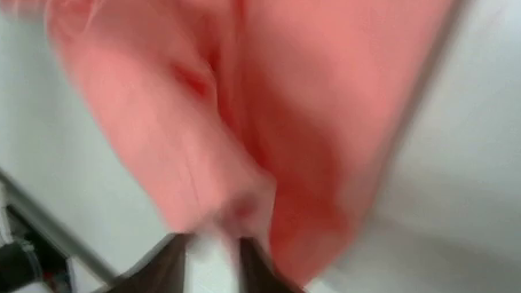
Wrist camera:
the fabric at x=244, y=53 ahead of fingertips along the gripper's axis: 0.115 m.
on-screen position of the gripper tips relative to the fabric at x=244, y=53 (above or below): Below.
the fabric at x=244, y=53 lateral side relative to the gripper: Right.
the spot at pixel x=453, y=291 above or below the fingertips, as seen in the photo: Below.
